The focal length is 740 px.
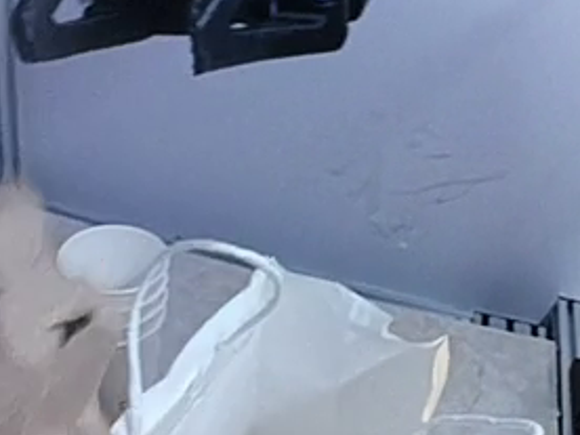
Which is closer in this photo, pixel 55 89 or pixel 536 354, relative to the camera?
pixel 536 354

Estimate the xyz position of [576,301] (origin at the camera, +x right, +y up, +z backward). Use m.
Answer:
(0.345, -0.105, -0.850)

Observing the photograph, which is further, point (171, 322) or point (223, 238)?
point (223, 238)

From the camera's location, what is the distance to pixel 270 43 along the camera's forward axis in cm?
21.3

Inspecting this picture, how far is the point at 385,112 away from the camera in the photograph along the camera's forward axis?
80.0 cm

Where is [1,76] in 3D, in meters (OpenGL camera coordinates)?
(-0.372, 0.172, -0.891)

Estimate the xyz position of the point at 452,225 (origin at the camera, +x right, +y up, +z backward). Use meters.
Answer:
(0.188, -0.010, -0.845)

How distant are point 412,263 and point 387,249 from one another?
3.6 centimetres

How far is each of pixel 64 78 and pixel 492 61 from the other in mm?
517

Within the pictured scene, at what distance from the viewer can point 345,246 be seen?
0.899 meters

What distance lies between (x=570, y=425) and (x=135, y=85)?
0.615 meters

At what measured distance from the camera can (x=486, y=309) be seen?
0.887 m

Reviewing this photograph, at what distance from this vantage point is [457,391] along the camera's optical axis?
2.319 feet

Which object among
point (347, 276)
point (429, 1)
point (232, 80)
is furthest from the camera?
point (347, 276)

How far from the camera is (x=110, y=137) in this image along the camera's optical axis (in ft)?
3.004

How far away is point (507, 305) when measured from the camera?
2.882ft

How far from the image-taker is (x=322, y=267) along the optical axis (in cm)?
92.4

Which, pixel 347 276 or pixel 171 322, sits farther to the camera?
pixel 347 276

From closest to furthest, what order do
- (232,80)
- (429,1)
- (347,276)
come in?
1. (429,1)
2. (232,80)
3. (347,276)

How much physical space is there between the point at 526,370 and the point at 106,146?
1.871 ft

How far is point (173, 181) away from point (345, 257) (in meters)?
0.233

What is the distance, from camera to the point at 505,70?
2.423ft

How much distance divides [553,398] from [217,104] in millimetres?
492
